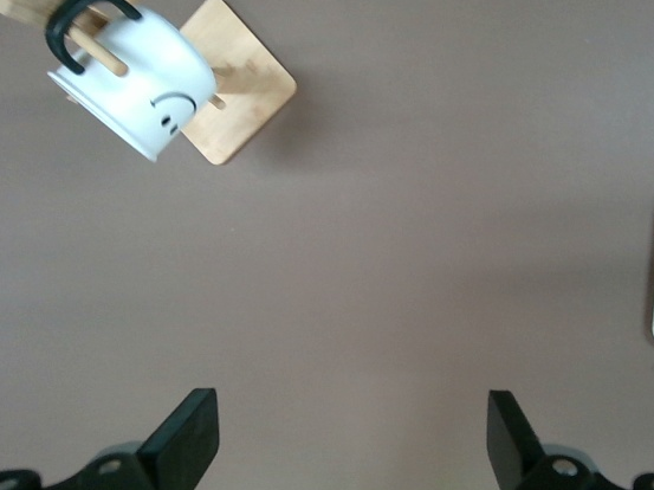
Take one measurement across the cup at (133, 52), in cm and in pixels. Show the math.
Real span ≈ 8.7 cm
Opposite edges: (88, 109), (162, 18)
Span in pixels = √((162 - 88)² + (109 - 18)²) = 117 px
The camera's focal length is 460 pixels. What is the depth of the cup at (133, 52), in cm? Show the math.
Distance from the camera = focal length · real span / span in pixels = 460 · 8.7 / 117 = 34.2 cm
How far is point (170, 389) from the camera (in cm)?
69.5
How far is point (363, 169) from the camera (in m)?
0.624
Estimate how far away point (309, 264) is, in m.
0.650
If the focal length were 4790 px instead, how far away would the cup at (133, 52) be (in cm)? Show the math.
Distance from the camera = focal length · real span / span in pixels = 4790 · 8.7 / 117 = 356.2 cm
